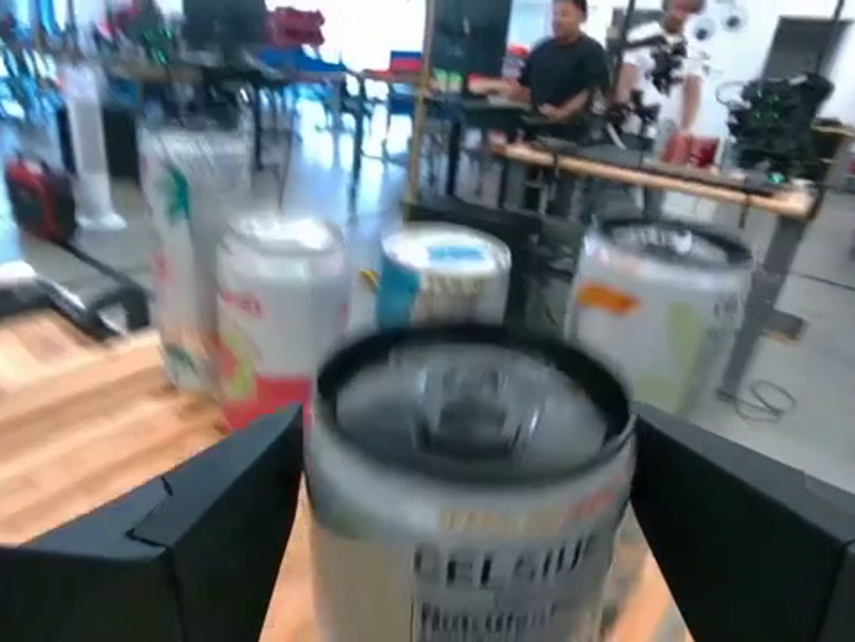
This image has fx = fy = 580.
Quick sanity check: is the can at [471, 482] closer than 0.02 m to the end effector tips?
no
